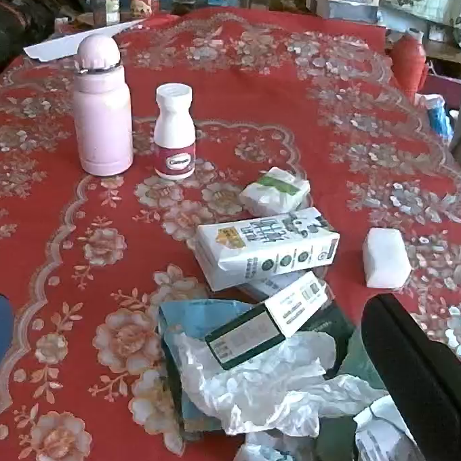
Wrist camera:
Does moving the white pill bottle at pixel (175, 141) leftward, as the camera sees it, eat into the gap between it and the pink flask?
yes
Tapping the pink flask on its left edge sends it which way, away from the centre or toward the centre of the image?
toward the centre
